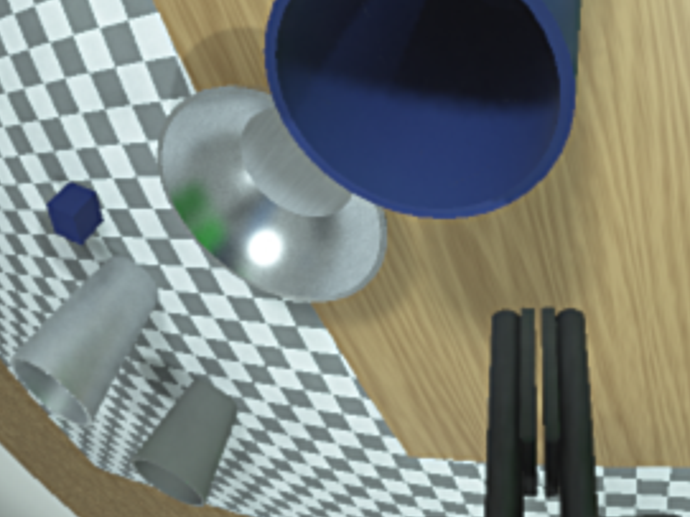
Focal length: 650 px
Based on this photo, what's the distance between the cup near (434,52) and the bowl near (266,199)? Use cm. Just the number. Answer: 15.8
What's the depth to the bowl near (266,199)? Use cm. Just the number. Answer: 33.2
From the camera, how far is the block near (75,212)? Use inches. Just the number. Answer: 15.2
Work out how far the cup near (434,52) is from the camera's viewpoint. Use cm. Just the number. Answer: 19.2
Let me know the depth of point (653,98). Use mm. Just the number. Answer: 217
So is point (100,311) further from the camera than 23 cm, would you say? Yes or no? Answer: yes
